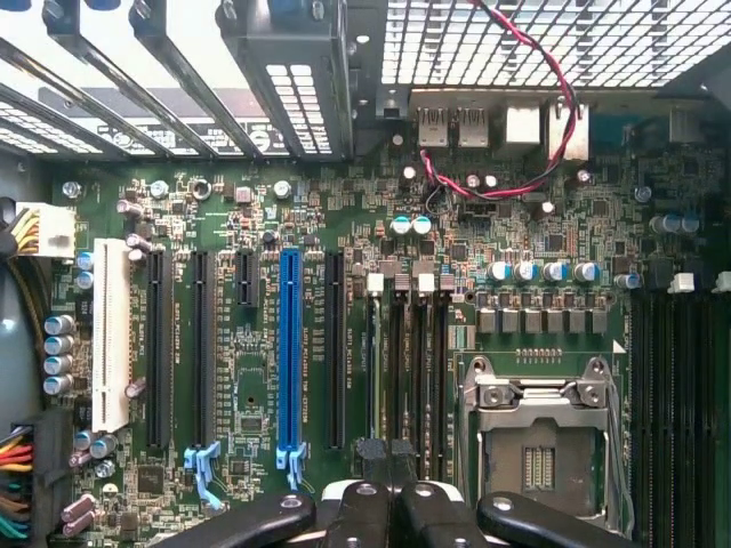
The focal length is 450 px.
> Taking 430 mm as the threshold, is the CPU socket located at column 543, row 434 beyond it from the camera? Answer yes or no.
No
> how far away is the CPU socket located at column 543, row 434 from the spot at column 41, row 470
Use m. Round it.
Straight line: 0.22 m.
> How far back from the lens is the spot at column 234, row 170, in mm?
It's 214 mm away.
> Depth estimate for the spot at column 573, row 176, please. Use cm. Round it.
Around 21 cm.
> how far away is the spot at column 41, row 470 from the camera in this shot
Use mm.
About 191 mm.
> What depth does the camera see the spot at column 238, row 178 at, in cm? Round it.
Somewhere near 21 cm.
